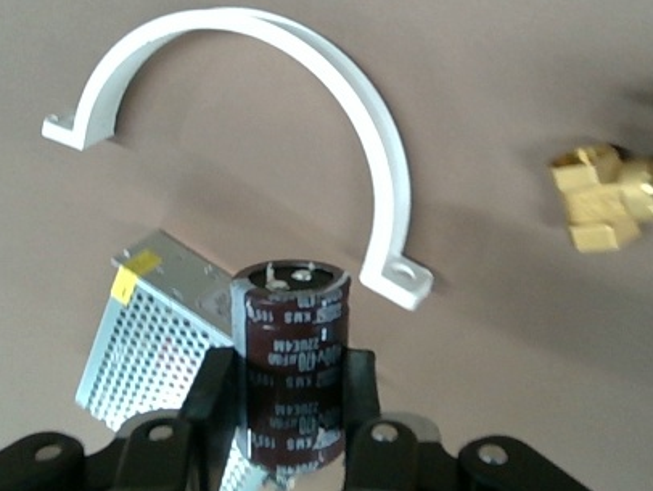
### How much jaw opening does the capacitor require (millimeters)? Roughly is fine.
Maybe 23 mm.

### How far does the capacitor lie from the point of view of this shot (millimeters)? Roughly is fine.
Depth: 144 mm.

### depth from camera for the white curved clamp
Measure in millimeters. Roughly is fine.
Its depth is about 242 mm.

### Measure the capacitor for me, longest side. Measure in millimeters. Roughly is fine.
Probably 52 mm.

